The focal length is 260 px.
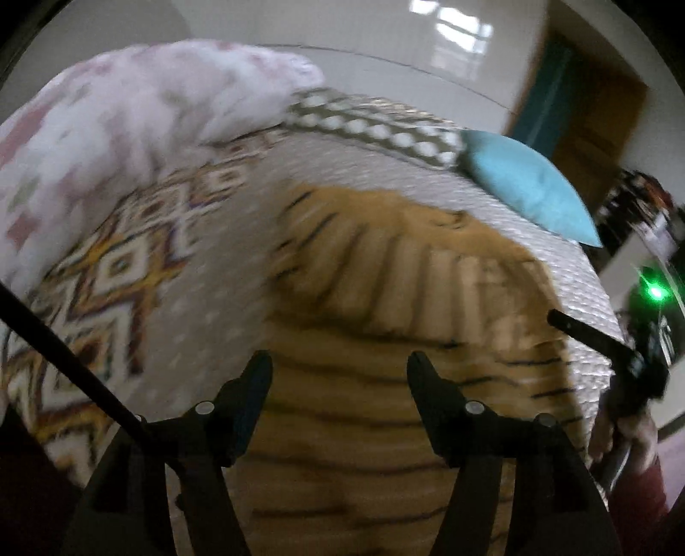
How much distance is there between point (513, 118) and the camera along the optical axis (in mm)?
1898

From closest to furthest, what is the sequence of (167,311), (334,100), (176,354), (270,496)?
(270,496)
(176,354)
(167,311)
(334,100)

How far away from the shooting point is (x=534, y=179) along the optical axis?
44.6cm

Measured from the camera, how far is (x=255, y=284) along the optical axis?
257 millimetres

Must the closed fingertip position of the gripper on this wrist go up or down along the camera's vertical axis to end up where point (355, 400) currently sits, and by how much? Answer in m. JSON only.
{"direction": "down", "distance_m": 0.054}

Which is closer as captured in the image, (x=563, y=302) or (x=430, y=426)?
(x=430, y=426)

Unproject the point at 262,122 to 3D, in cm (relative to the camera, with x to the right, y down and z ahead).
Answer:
(-17.6, -37.3, 49.4)

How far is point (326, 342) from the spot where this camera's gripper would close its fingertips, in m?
0.09

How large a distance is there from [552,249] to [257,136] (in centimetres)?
74.4

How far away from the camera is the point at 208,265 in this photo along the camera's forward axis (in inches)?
10.26

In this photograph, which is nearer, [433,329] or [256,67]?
[433,329]

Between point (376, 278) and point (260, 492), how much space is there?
220 mm

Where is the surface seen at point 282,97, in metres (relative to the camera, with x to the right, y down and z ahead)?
(-0.133, -0.436, 0.478)

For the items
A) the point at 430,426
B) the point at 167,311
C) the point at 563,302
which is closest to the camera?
the point at 430,426

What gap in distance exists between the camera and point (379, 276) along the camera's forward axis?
26.9cm

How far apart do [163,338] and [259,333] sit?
0.305 feet

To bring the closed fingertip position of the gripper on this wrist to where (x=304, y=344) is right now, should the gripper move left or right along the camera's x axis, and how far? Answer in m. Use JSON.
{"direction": "left", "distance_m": 0.031}

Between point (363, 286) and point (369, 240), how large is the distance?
0.227ft

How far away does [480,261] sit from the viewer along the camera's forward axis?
336mm

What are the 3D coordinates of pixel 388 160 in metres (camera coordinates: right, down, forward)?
(0.107, -0.282, 0.531)

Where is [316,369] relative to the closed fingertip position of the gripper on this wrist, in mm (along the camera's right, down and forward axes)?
(-20, 32, 76)

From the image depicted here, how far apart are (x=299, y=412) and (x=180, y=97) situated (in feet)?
1.42

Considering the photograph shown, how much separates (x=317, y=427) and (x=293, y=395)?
3.1 centimetres

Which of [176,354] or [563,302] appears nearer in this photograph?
[176,354]

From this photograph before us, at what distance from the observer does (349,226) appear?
12.12 inches

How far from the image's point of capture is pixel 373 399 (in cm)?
19.7

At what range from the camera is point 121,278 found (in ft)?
0.75
